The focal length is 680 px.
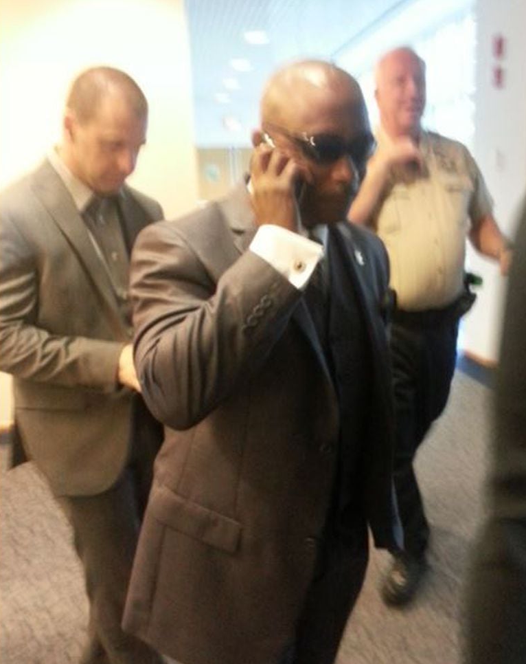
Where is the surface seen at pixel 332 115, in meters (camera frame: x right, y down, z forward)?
(0.08, -0.26, 0.82)

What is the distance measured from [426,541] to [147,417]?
1148 mm

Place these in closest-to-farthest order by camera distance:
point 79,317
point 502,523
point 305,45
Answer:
point 502,523
point 79,317
point 305,45

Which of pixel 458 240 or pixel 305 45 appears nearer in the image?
pixel 458 240

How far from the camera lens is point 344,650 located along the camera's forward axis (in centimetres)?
171

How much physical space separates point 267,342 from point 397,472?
1230mm

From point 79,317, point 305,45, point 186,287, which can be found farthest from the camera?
point 305,45

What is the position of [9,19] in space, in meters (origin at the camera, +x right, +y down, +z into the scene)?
(-0.75, -0.92, 2.02)

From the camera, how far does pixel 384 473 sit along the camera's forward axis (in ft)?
3.13

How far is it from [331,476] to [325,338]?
179 millimetres

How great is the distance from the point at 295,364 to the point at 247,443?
0.38 feet

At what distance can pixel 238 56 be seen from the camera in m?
2.39

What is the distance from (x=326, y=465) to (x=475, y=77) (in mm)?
2335

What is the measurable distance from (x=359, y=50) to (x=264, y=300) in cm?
166

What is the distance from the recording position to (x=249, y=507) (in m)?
0.86

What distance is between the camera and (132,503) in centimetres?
129

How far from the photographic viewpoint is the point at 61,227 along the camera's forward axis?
1.13m

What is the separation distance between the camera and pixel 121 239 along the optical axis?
125 centimetres

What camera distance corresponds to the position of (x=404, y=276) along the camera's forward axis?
177 centimetres

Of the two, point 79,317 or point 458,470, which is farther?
point 458,470

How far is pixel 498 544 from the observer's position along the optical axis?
0.46 metres

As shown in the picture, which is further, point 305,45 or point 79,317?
point 305,45

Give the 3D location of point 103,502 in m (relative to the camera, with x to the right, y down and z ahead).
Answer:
(-0.29, 0.31, 1.25)
